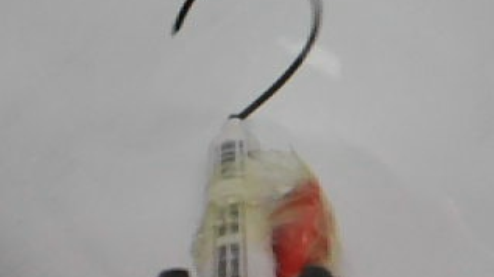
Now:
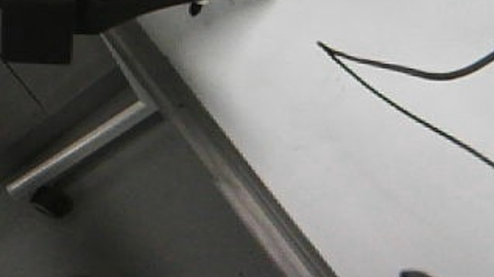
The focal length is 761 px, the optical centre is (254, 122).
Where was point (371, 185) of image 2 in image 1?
[96, 264]
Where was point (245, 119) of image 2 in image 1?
out of view
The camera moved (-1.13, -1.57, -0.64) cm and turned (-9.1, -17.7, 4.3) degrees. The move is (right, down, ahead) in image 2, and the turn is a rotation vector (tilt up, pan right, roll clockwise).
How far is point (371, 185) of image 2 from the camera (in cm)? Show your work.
Match in image 1: (96, 264)
Lens distortion: small
Corrected for the turn = (96, 264) rotated by (9.1, 17.7, -4.3) degrees = (341, 142)
Shift in y = 142 - 185 = -43 px
Pixels from centre = 142 - 122 = 20 px
Depth = (focal length * move down - pixels from centre * move ahead) / shift = (761 * (-1.57) - 20 * (-0.64)) / (-43) = (-1194.77 - (-12.8)) / (-43) = -1181.97 / (-43) = 27.5 cm
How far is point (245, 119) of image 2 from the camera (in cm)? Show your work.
Match in image 1: out of view, so can't triangulate
Depth by eye ~ 31.8 cm
